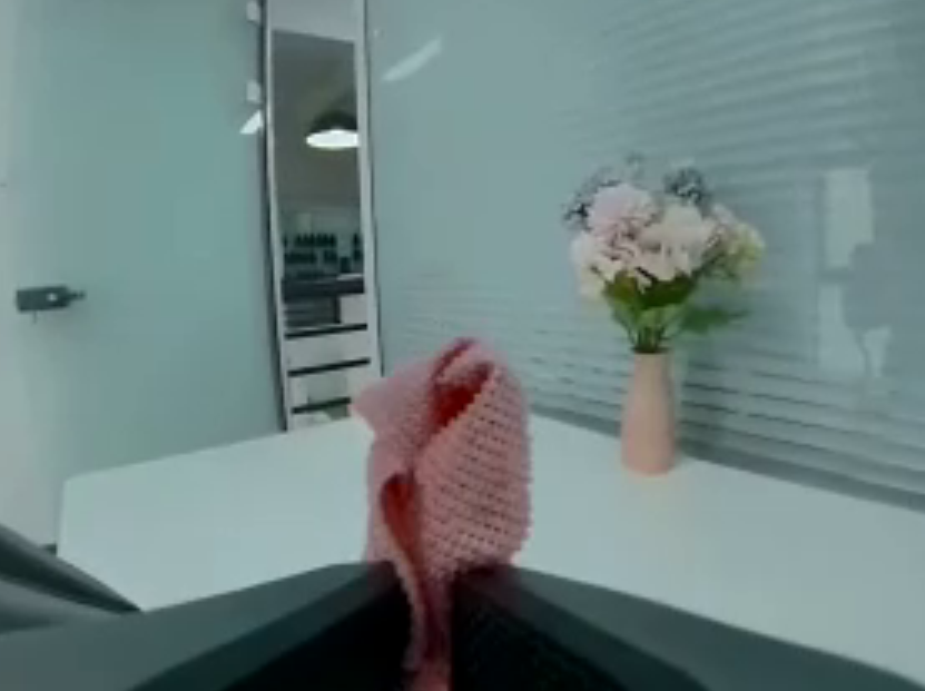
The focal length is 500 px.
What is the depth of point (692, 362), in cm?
53.1
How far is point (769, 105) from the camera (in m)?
0.42
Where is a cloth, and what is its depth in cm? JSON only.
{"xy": [452, 455], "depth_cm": 10.3}
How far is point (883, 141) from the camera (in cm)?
34.3
